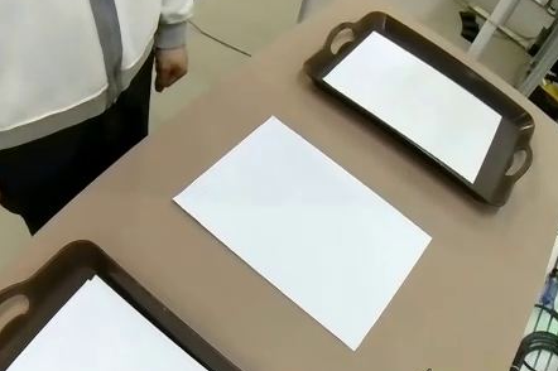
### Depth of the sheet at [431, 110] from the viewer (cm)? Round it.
74 cm.

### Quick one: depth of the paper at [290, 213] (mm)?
599 mm.

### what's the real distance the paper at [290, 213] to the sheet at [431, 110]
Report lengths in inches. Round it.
14 in.

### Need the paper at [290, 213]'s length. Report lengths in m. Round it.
0.29 m.

